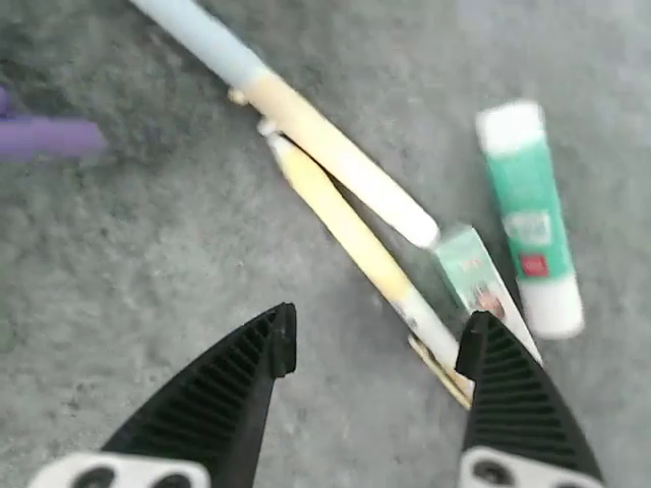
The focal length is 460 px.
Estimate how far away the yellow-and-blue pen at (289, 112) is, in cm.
14.9
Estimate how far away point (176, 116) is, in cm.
15.1
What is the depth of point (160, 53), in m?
0.15
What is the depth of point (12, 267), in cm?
15.0
